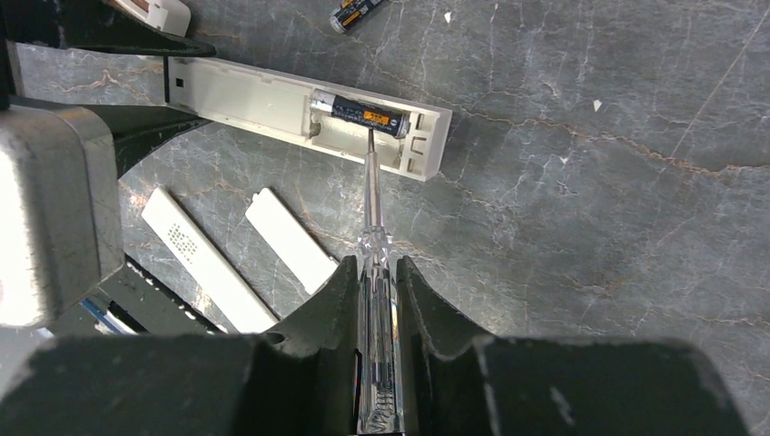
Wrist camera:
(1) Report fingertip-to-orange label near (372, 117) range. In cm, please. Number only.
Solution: 6.1
